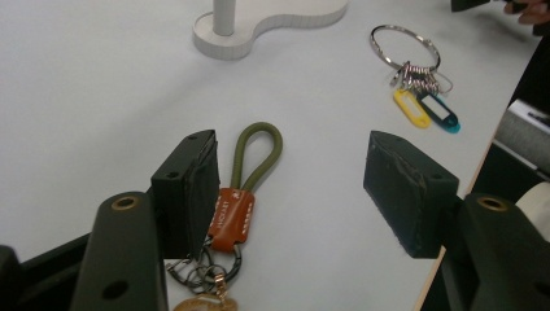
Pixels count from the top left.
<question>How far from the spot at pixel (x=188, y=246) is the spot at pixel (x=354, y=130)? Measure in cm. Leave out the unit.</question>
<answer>20.2</answer>
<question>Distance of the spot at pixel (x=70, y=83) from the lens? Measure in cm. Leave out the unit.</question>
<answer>21.9</answer>
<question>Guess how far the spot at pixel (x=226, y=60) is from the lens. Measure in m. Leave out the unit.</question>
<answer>0.266</answer>
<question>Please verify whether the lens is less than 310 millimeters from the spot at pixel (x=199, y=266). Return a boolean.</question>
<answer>true</answer>
